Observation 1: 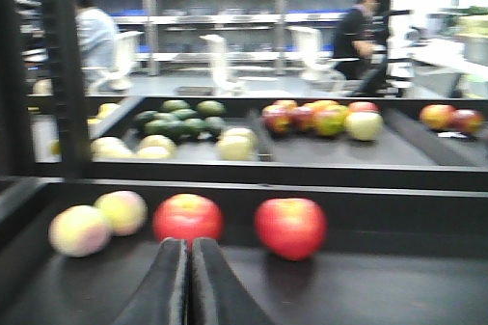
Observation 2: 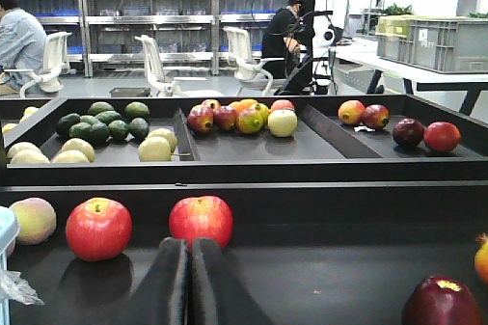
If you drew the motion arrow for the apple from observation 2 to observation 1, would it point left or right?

right

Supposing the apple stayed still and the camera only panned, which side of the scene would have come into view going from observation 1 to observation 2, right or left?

right

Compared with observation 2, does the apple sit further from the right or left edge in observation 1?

left

